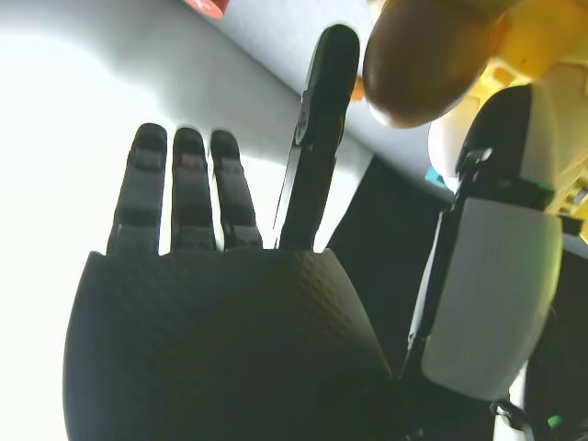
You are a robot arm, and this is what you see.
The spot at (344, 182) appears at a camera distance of 53cm.
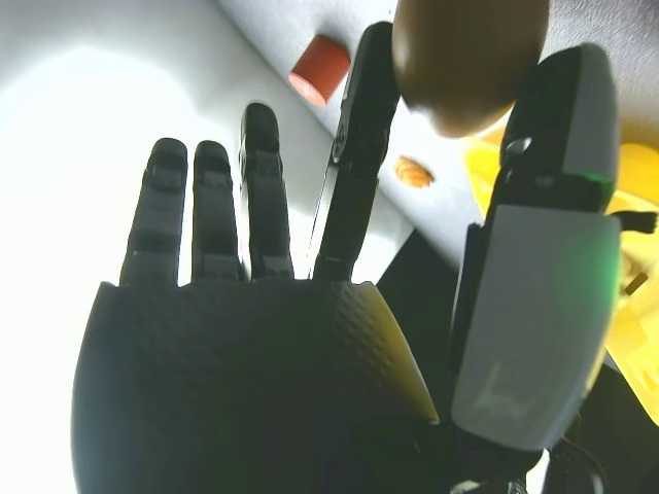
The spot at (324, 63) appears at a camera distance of 20cm.
